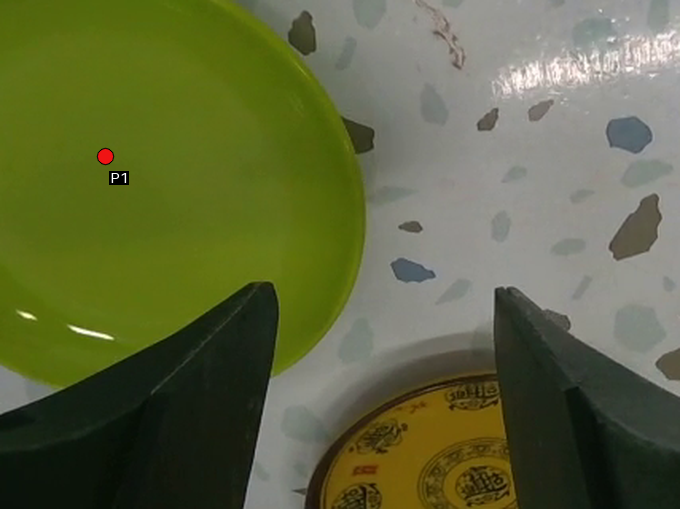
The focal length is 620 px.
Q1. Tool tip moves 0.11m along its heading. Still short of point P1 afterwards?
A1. no

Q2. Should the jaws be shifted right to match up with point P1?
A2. no

